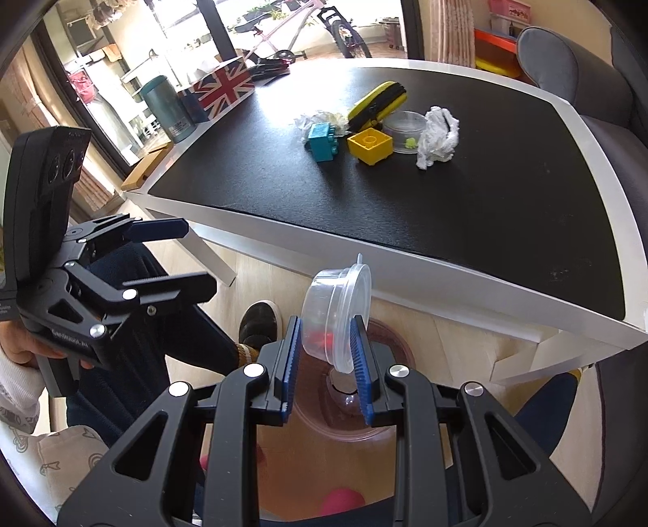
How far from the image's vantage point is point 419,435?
4.9 centimetres

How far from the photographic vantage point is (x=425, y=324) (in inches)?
22.39

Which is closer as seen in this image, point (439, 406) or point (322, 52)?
point (439, 406)

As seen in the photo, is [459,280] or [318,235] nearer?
[459,280]

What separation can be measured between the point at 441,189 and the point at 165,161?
47.3 cm

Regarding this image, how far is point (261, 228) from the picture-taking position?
0.799ft

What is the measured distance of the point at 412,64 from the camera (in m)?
0.392

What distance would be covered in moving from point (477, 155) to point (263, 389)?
0.907 ft

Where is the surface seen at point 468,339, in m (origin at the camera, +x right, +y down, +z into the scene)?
(0.356, 0.187, 0.519)

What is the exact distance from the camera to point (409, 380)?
0.235ft

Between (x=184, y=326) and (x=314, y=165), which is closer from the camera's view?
(x=314, y=165)

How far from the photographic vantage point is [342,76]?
1.305ft

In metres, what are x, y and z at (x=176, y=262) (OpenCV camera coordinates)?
(-0.596, -0.004, 0.889)

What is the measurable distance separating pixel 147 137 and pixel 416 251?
3.065 metres

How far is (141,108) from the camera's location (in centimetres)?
176.8

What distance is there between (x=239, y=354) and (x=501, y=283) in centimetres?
46.6

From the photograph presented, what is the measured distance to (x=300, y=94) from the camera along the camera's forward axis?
15.04 inches
